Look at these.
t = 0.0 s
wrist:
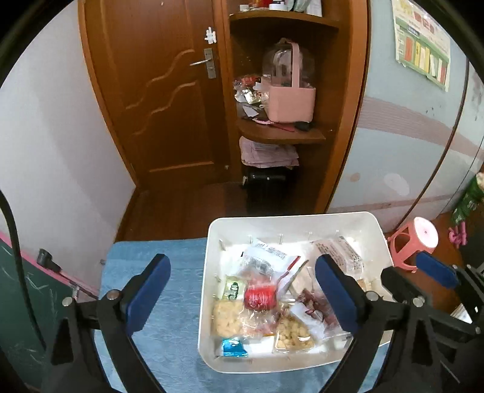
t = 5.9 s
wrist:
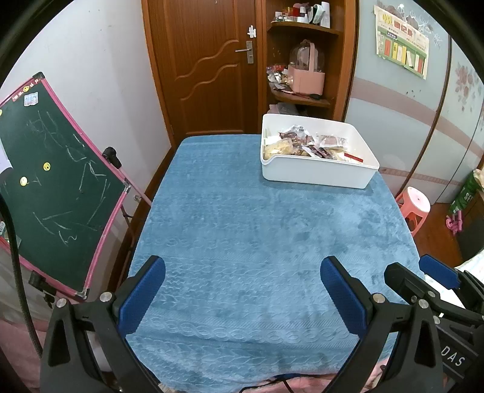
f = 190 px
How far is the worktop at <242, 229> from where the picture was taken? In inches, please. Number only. 14.8
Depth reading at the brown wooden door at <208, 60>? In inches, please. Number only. 42.9
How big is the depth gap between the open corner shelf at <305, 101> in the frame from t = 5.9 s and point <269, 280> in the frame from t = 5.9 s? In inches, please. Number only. 19.5
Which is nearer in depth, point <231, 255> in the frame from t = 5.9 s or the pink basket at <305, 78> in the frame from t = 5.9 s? point <231, 255> in the frame from t = 5.9 s
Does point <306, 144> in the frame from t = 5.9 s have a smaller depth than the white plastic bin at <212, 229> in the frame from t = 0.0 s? No
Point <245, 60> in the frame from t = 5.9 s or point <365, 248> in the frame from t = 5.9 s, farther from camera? point <245, 60> in the frame from t = 5.9 s
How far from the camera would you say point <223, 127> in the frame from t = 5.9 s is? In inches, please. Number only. 61.2
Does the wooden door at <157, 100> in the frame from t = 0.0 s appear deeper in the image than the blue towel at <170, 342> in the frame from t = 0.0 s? Yes
